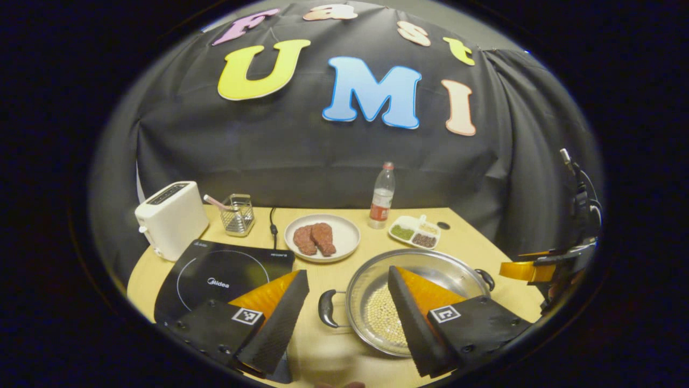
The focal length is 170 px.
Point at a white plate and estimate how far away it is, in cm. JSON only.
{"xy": [345, 230], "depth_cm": 52.9}
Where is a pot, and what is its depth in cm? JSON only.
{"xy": [470, 282], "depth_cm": 24.8}
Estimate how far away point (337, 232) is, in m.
0.521
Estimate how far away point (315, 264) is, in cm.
39.2
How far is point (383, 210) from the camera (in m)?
0.530
